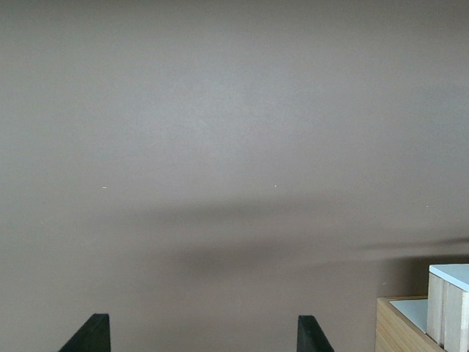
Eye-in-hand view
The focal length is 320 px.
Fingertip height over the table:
36.4 cm
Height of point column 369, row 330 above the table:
0.0 cm
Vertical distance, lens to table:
51.5 cm
